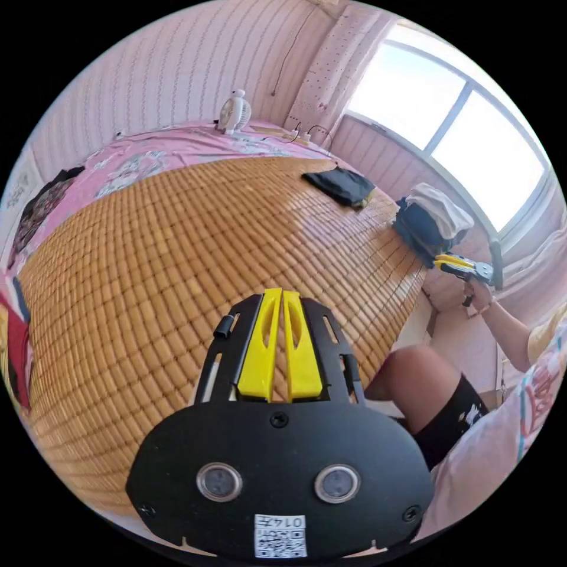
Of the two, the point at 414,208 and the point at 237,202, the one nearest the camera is the point at 237,202.
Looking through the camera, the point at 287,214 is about 50.8 cm away.
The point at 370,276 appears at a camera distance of 47.9 cm.
